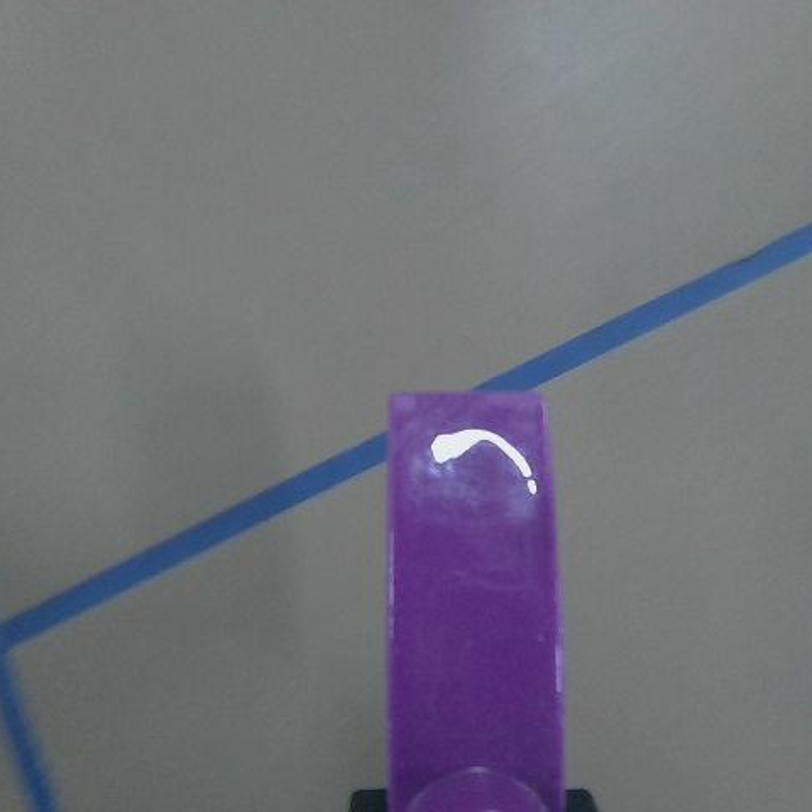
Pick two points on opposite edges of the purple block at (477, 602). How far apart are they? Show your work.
Physical span ≈ 3.1 cm
Edge pixels: (389, 602), (559, 602)
Apparent span = 559 - 389 = 170 px
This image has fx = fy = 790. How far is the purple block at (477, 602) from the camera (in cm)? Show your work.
Distance = focal length * physical span / apparent span = 790 * 3.1 / 170 = 14.4 cm
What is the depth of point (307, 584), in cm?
27.7
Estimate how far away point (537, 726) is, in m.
0.141
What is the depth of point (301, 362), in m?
0.289
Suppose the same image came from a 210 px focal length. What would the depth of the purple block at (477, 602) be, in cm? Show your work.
Distance = focal length * physical span / apparent span = 210 * 3.1 / 170 = 3.8 cm
